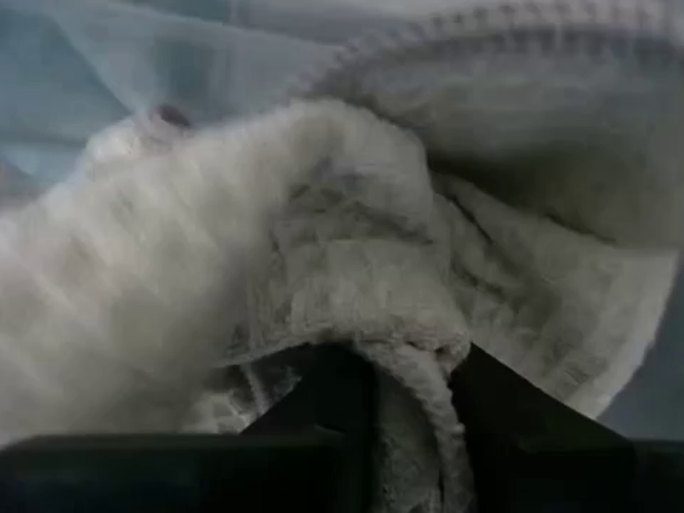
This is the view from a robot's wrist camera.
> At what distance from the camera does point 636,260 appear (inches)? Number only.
5.0
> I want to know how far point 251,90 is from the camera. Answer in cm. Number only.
20.3
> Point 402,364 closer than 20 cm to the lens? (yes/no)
yes
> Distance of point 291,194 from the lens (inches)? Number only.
3.8
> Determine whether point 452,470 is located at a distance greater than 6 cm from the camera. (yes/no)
yes
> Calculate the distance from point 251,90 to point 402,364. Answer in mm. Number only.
162
